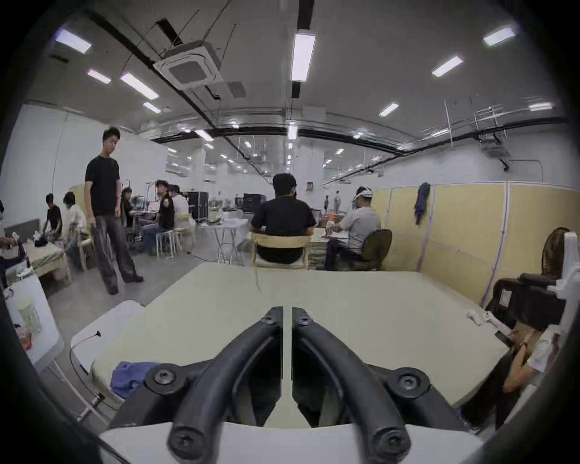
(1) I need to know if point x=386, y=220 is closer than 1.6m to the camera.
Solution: No.
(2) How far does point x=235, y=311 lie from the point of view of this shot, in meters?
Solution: 0.74
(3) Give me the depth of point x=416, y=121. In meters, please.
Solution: 5.02
